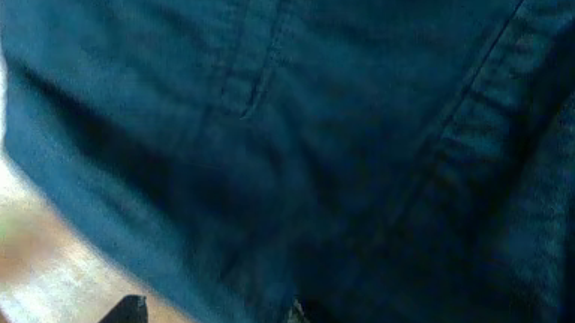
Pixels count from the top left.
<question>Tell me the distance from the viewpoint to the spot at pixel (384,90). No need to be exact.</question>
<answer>Approximately 0.17 m</answer>
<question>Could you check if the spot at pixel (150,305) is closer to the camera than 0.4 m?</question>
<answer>Yes</answer>
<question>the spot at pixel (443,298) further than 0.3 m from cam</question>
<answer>No</answer>
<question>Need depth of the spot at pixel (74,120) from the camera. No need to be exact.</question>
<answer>Approximately 0.22 m</answer>
